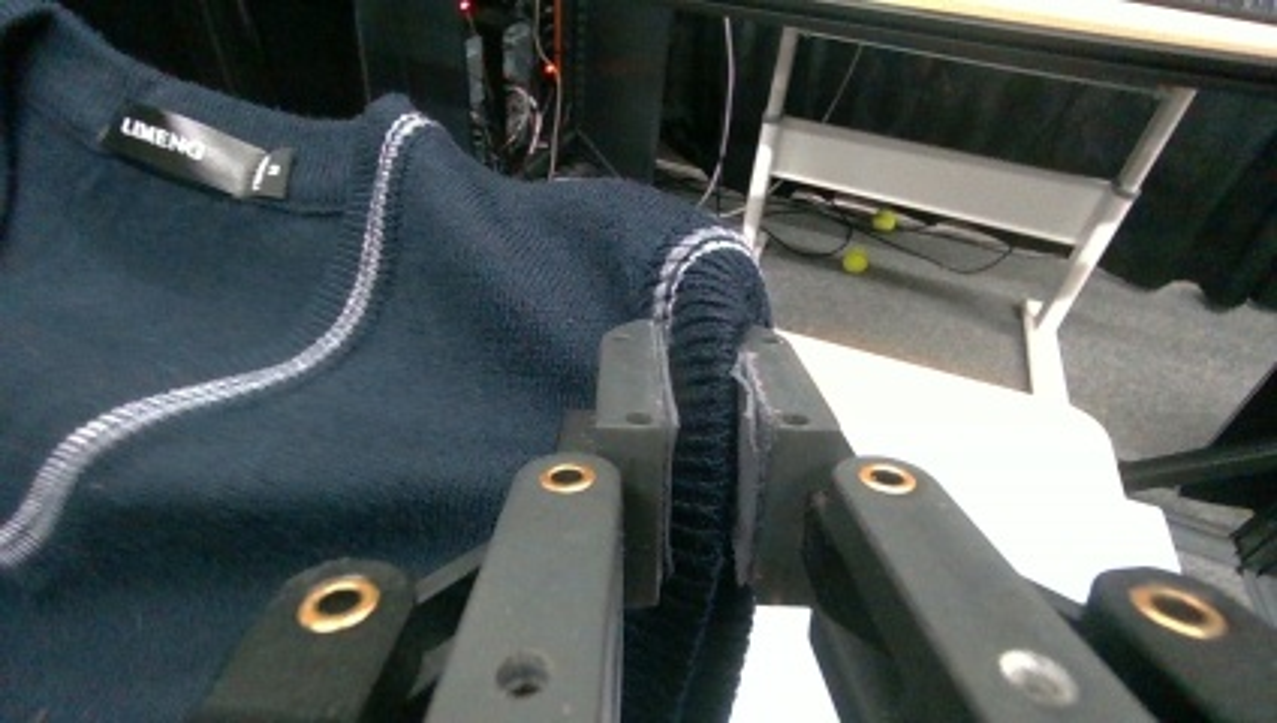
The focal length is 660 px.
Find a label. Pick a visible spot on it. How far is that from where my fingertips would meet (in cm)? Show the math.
Where the fingertips would meet: at (689, 399), depth ~ 11.2 cm
Label: at (167, 143), depth ~ 19.8 cm
Ahead = object depth - fingertip depth = 19.8 - 11.2 = 8.6 cm
Right of the fingertips ~ -15.2 cm
Down from the fingertips ~ -7.3 cm
Total distance = sqrt(ahead**2 + right**2 + down**2) = sqrt(8.6**2 + (-15.2)**2 + (-7.3)**2) = 18.9 cm
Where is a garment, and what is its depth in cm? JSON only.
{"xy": [299, 363], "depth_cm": 17.1}
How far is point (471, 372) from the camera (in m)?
0.164
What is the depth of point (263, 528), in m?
0.137
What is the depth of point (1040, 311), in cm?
159.8
